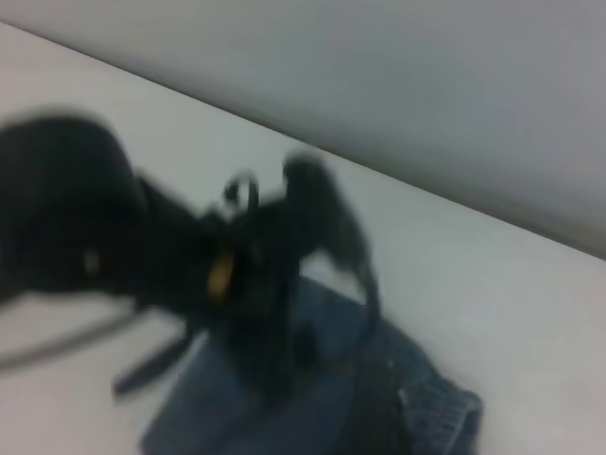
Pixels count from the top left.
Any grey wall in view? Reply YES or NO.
YES
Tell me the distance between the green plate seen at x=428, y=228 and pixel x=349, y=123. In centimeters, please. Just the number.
no green plate in this image
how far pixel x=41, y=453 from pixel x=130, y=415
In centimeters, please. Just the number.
9
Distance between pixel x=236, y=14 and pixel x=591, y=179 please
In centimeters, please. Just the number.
40
